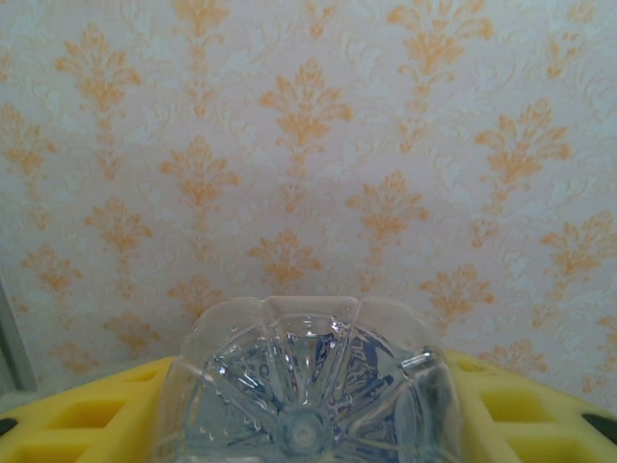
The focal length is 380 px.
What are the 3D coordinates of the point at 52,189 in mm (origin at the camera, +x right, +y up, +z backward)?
(-207, 35, -309)

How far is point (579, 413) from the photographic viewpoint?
0.062 m

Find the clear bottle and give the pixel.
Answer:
(307, 370)

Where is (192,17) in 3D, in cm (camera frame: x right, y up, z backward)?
(-6.9, 13.2, -23.2)

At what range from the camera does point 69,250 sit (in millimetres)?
339

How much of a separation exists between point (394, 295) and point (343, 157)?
0.126 metres

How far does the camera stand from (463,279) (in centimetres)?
29.8

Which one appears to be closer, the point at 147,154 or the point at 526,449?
the point at 526,449

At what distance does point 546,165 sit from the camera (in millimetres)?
246

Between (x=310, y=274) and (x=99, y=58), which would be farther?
(x=310, y=274)

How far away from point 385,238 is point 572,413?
9.07 inches

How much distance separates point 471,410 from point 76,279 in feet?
1.247

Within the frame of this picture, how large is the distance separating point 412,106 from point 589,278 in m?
0.190

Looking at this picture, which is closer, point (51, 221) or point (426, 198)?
point (426, 198)

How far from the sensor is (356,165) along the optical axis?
26.5 centimetres

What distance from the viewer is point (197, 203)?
29.7cm

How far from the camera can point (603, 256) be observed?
0.892 feet

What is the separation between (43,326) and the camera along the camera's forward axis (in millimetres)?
395
